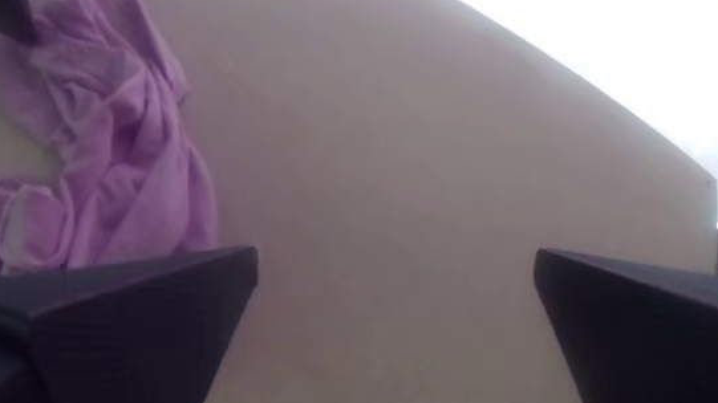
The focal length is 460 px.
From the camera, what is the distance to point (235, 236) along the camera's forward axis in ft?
1.022

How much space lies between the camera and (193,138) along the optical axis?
331mm

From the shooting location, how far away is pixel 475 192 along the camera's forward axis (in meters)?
0.370

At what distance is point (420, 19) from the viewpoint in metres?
0.437

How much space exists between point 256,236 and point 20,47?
0.272 metres

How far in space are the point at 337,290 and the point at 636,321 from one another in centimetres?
25.8

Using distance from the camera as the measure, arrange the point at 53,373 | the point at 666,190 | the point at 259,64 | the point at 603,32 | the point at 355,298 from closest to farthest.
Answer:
the point at 53,373 < the point at 355,298 < the point at 259,64 < the point at 666,190 < the point at 603,32

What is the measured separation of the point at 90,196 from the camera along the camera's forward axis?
0.238 m

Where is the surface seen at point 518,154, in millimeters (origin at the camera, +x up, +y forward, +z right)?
(41, 397, 145)

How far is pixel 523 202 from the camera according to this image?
37.7 centimetres

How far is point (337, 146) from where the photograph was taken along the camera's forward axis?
14.10 inches

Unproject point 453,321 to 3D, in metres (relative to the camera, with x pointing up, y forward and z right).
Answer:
(-0.089, 0.322, 0.067)

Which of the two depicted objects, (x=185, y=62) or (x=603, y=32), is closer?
(x=185, y=62)

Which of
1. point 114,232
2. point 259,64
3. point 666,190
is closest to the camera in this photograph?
point 114,232

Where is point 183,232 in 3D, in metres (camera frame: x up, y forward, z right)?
(-0.022, 0.276, -0.111)

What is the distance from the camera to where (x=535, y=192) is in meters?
0.384

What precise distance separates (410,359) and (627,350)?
25.2 centimetres

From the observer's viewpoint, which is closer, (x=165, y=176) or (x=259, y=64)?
(x=165, y=176)

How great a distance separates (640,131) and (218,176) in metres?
0.452

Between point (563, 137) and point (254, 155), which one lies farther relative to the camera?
point (563, 137)

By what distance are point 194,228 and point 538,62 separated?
0.385 m

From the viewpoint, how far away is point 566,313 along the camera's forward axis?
0.092 meters

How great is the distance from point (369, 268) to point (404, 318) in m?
0.044
